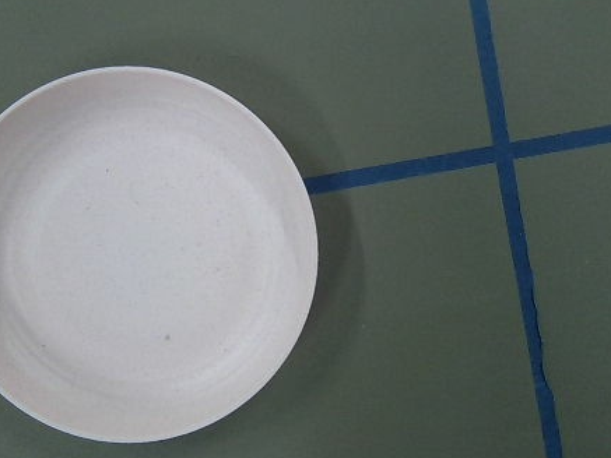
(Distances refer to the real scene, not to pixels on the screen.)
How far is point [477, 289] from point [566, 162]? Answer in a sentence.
From point [477, 289] to point [566, 162] it is 91 mm.
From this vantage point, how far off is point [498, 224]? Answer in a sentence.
Point [498, 224] has a depth from the camera of 377 mm.
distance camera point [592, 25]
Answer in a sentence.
In this image, the depth of point [592, 25] is roughly 376 mm.
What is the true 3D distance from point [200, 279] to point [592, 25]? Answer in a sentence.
Between point [200, 279] and point [592, 25], the distance is 272 mm.
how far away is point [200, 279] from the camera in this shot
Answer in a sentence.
The distance from the camera to point [200, 279] comes out to 373 mm.
